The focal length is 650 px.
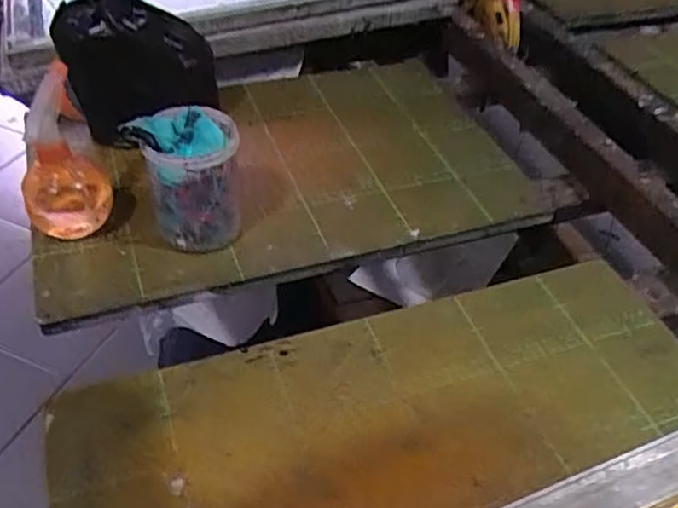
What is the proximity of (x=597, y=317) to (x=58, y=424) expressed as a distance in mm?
520

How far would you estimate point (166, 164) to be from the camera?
63.8 cm

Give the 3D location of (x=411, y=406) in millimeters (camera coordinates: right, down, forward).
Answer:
(65, 138, 588)

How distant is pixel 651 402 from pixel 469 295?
0.647 ft

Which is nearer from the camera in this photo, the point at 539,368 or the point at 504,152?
the point at 539,368

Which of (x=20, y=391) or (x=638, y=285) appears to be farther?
(x=20, y=391)

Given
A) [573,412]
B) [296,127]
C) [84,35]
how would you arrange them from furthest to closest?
[296,127] → [84,35] → [573,412]

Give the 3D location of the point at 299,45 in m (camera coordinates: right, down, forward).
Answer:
(-0.060, -0.318, 1.002)

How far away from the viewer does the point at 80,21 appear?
76.0 centimetres

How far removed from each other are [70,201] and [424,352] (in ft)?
1.345

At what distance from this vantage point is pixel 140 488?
20.41 inches

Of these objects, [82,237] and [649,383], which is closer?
[649,383]

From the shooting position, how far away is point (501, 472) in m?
0.540

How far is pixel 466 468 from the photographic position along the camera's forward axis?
54.5 cm

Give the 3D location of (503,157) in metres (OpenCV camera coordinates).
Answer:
(0.256, -0.150, 1.012)

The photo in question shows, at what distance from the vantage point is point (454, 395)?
597mm

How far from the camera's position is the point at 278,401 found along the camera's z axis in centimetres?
58.9

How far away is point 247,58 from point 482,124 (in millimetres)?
383

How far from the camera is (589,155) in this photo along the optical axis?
875mm

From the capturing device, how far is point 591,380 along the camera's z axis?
2.006ft

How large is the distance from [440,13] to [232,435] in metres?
0.779

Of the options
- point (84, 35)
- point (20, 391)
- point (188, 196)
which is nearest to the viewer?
point (188, 196)

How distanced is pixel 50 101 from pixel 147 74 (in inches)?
6.25
